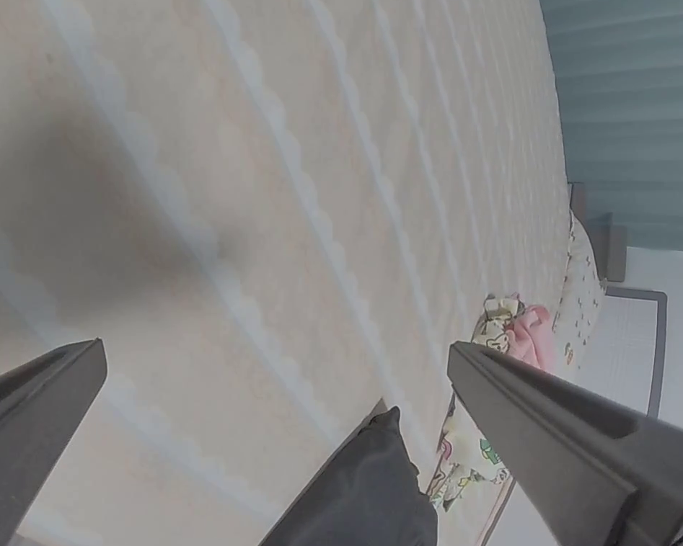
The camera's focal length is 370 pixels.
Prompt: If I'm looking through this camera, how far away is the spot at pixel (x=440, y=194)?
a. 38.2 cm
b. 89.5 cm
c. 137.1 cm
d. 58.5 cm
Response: a

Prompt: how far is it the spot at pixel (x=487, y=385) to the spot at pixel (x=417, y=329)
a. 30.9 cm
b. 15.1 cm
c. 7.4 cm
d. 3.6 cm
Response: a

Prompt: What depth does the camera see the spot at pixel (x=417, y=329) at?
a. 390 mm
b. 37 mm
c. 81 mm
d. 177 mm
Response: a

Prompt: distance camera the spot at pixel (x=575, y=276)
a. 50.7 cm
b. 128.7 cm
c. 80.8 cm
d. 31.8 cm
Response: b

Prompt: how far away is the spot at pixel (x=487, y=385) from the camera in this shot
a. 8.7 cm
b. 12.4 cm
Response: a

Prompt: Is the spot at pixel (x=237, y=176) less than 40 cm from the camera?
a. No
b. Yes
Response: b

